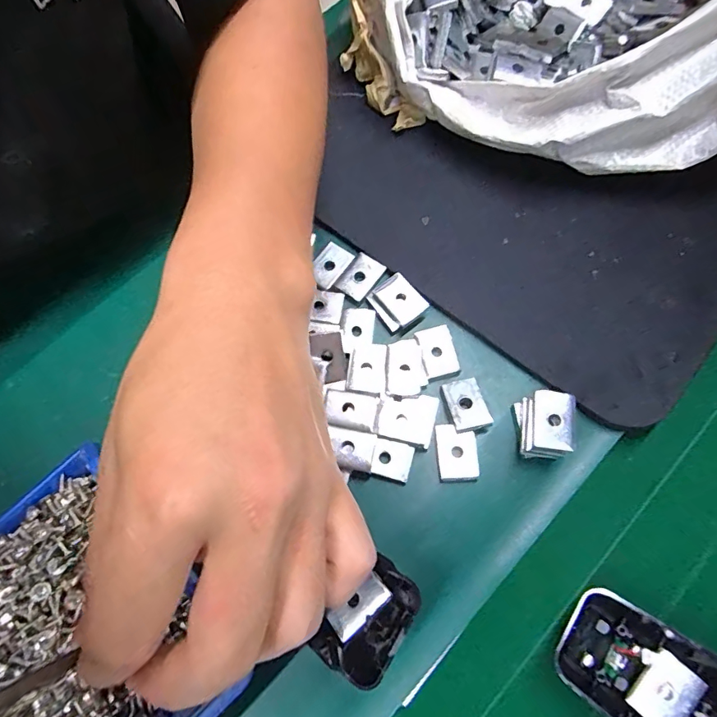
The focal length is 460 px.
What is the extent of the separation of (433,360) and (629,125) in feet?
0.554

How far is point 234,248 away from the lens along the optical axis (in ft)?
0.544

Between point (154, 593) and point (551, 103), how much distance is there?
30.0 centimetres

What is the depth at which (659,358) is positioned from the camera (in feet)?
0.810

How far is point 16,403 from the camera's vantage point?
262 mm

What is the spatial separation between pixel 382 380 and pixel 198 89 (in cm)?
17.3

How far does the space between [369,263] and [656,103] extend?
6.76 inches

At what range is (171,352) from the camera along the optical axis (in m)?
0.143

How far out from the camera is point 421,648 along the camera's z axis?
0.213 m

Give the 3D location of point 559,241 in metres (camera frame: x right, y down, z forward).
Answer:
(0.120, -0.070, 0.275)

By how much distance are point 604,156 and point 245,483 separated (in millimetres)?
267

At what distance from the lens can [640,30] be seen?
0.946 ft

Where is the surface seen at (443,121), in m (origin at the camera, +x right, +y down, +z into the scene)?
(0.053, -0.147, 0.286)

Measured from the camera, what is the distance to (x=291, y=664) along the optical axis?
21.9 centimetres

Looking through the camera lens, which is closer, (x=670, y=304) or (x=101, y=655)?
(x=101, y=655)

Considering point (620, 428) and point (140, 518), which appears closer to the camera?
point (140, 518)

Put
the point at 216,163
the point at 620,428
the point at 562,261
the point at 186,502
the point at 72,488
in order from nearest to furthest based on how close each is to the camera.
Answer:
1. the point at 186,502
2. the point at 216,163
3. the point at 72,488
4. the point at 620,428
5. the point at 562,261

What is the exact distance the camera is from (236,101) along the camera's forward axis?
0.669 feet

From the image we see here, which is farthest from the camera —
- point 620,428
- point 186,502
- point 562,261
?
point 562,261

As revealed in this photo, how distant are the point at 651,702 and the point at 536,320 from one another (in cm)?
18.1

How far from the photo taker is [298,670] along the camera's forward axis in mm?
218

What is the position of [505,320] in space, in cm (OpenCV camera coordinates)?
(8.4, -2.2, 26.3)

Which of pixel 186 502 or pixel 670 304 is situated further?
pixel 670 304
